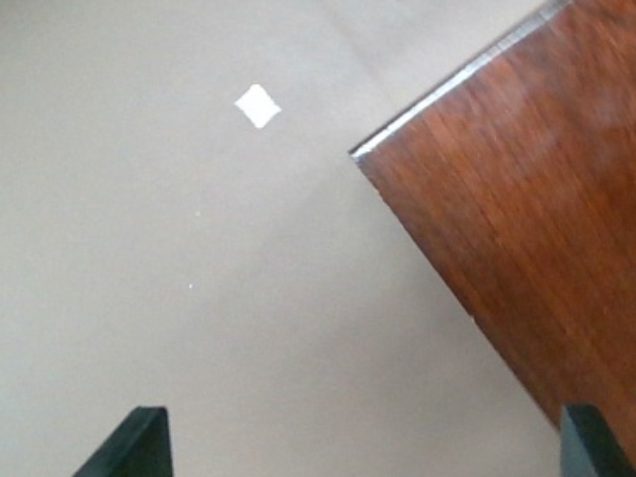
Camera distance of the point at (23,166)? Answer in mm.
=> Looks like 593 mm.
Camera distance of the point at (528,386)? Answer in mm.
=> Looks like 362 mm.
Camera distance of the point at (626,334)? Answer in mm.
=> Looks like 351 mm.
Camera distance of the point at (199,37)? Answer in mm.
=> Looks like 556 mm.
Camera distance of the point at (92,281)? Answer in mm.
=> Looks like 605 mm.
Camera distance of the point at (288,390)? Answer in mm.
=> Looks like 602 mm.
